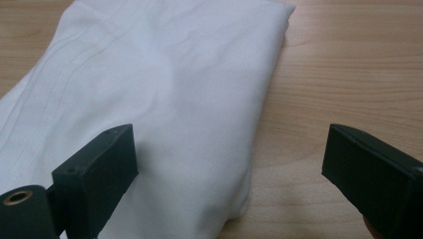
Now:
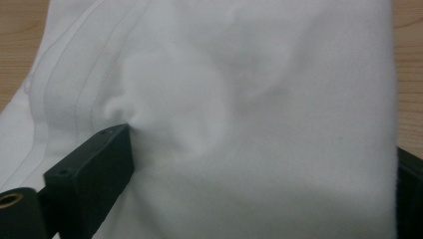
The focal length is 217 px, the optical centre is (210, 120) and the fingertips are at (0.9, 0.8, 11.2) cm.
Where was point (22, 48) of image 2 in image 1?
[24, 48]
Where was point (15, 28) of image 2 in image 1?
[20, 33]
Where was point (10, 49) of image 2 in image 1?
[14, 48]
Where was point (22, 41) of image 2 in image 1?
[25, 43]
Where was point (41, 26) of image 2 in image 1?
[42, 33]
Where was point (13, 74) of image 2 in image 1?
[15, 65]
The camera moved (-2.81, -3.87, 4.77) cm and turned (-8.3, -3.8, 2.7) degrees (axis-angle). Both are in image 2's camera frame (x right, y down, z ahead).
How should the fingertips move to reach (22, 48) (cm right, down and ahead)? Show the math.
Same point in image 1: (24, 48)
Lens distortion: small
Corrected for the turn = (24, 48) rotated by (8.3, 3.8, -2.7) degrees = (34, 25)
Shift in y = 25 - 48 = -23 px
Pixels from centre = 25 - 120 = -95 px
Depth = (focal length · move down - pixels from centre · move ahead) / shift = (217 · (-3.87) - (-95) · 4.77) / (-23) = (-839.79 - (-453.15)) / (-23) = -386.64 / (-23) = 16.8 cm
Right of the camera = (x - centre x) · depth / focal length = (22 - 210) · 16.8 / 217 = -14.6 cm
Down from the camera = (y - centre y) · depth / focal length = (48 - 120) · 16.8 / 217 = -5.6 cm
From the fingertips = (right, down, depth) - fingertips = (-14.6, -5.6, 16.8) - (0.9, 0.8, 11.2) = (-15.5, -6.4, 5.6) cm
If I closed now, would that point be between the fingertips? no
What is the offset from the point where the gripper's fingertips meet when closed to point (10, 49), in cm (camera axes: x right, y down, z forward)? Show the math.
Same point in image 1: (14, 48)
Lens distortion: small
Corrected for the turn = (14, 48) rotated by (8.3, 3.8, -2.7) degrees = (25, 26)
Shift in y = 26 - 49 = -23 px
Pixels from centre = 26 - 120 = -94 px
Depth = (focal length · move down - pixels from centre · move ahead) / shift = (217 · (-3.87) - (-94) · 4.77) / (-23) = (-839.79 - (-448.38)) / (-23) = -391.41 / (-23) = 17.0 cm
Right of the camera = (x - centre x) · depth / focal length = (10 - 210) · 17.0 / 217 = -15.7 cm
Down from the camera = (y - centre y) · depth / focal length = (49 - 120) · 17.0 / 217 = -5.6 cm
From the fingertips = (right, down, depth) - fingertips = (-15.7, -5.6, 17.0) - (0.9, 0.8, 11.2) = (-16.6, -6.4, 5.8) cm
If I closed now, would that point be between the fingertips? no
